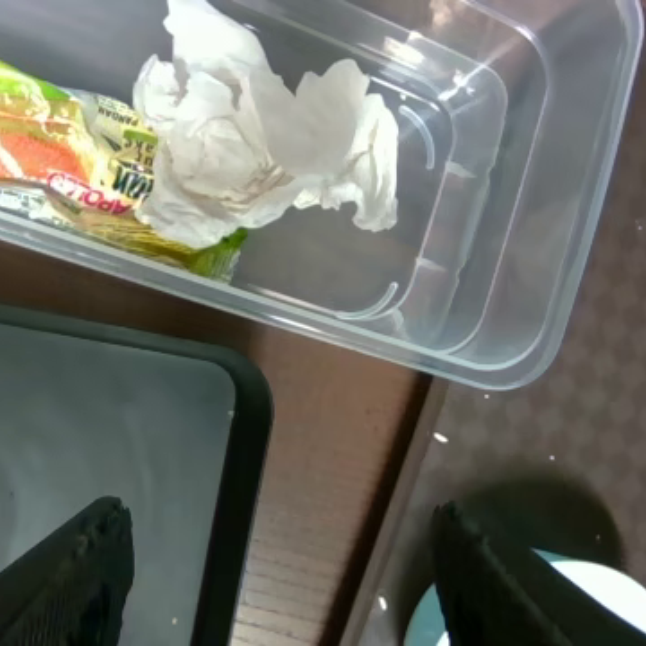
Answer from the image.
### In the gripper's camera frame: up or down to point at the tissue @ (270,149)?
up

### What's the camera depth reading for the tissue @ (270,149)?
8 inches

